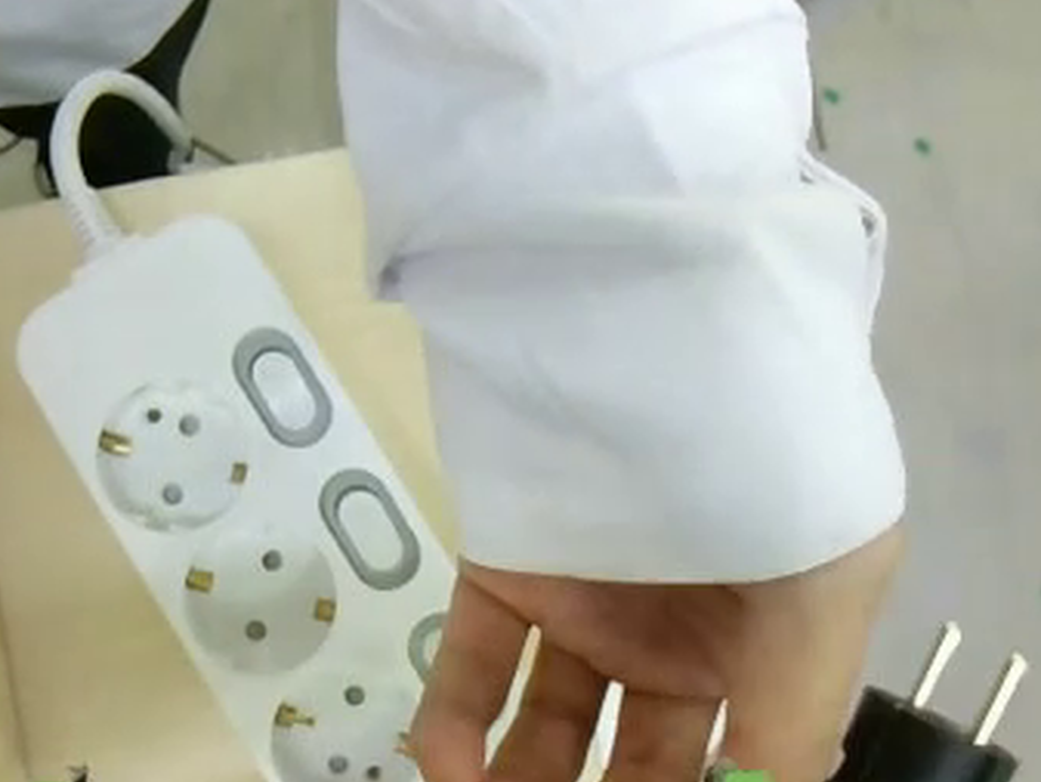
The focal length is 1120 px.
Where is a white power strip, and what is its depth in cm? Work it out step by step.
Position in the image: (248, 489)
Edge pixels: (171, 619), (400, 479)
Size in pixels = √((400 - 171)² + (619 - 479)²) = 268 px
Real size ≈ 6.8 cm
Depth = focal length × real size / size in pixels = 1120 × 6.8 / 268 = 28.4 cm
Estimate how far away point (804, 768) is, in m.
0.184
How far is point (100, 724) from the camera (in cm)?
31.8
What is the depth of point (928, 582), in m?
1.333
